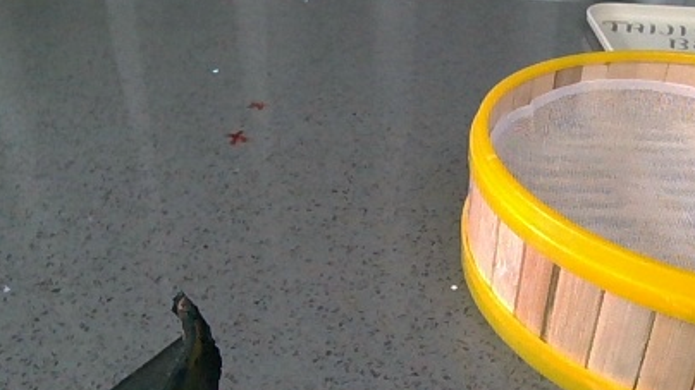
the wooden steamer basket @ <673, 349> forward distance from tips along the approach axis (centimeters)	8.9
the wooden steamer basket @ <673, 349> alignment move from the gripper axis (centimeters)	6.7 to the right and 8.0 down
